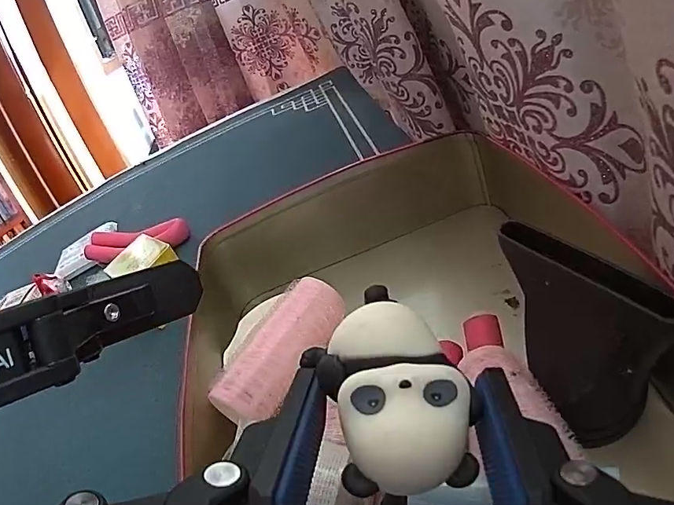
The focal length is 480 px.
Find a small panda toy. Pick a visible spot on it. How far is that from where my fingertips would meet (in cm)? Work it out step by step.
Where the fingertips would meet: pixel (401, 391), depth ≈ 12.9 cm
Small panda toy: pixel (404, 404), depth ≈ 10.2 cm
Ahead = object depth − fingertip depth = 10.2 − 12.9 = -2.7 cm
Right of the fingertips ≈ 0.0 cm
Down from the fingertips ≈ -0.5 cm
Straight-line distance = √(ahead² + right² + down²) = √((-2.7)² + 0.0² + (-0.5)²) = 2.7 cm
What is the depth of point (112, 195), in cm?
55.0
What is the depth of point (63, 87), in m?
2.11
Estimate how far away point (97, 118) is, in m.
2.31
